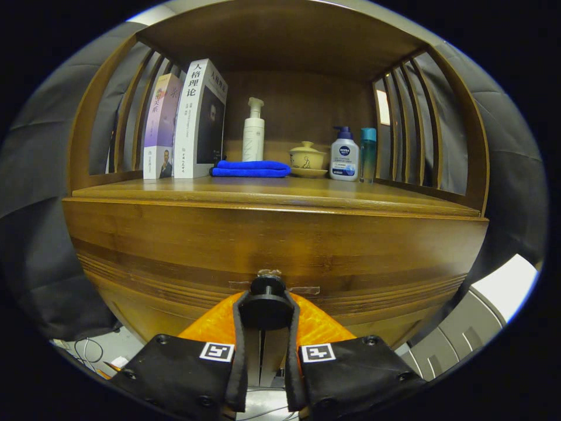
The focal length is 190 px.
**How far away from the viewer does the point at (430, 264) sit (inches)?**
5.9

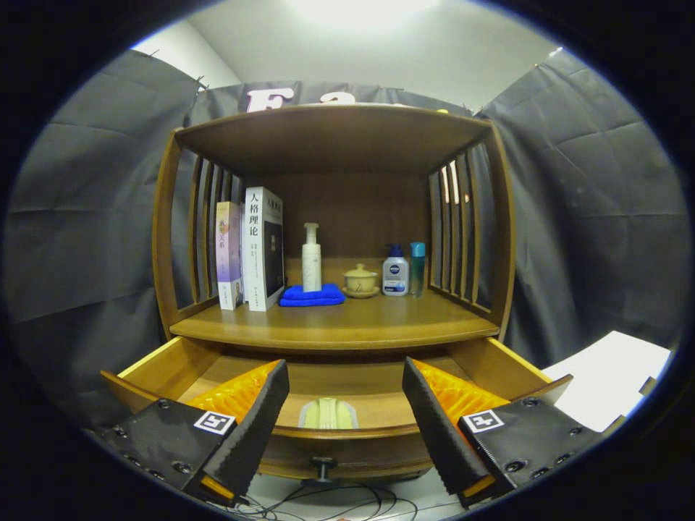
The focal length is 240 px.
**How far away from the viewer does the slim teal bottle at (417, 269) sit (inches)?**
20.8

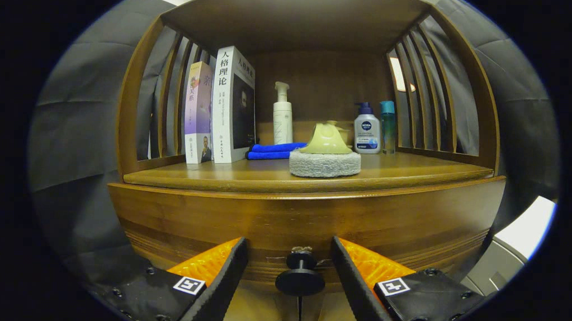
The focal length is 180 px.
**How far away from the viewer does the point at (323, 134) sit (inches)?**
7.0

